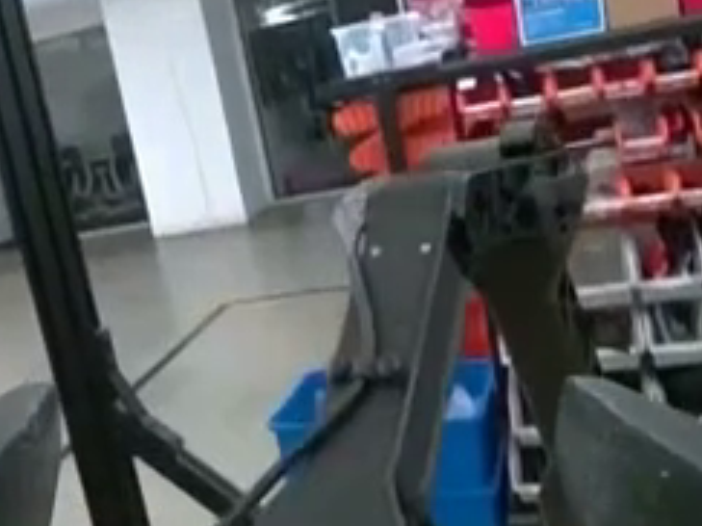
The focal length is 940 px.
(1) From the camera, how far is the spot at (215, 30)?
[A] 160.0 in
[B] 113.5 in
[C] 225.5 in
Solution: C
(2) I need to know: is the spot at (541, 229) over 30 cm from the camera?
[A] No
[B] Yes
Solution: B
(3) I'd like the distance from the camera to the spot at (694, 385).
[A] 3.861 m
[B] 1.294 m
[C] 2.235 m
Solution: C
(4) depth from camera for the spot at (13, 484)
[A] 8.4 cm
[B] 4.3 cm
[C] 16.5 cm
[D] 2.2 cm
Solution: A
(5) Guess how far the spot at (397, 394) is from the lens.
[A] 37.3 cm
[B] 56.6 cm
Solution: A
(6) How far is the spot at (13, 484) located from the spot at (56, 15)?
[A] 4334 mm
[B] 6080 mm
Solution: B
